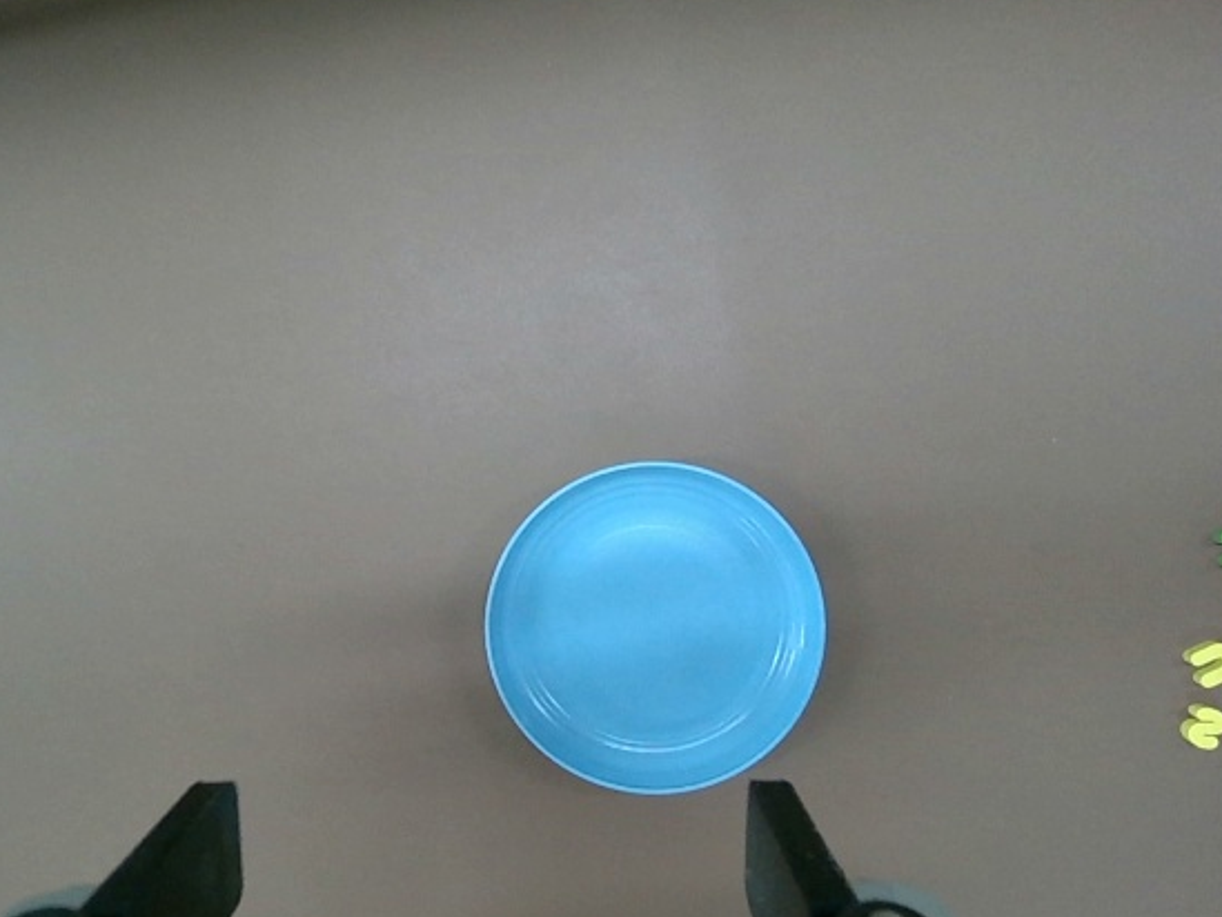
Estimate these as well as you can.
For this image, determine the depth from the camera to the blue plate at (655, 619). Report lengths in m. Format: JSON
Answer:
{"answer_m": 0.520}
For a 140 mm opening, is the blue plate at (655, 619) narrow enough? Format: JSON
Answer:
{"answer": false}
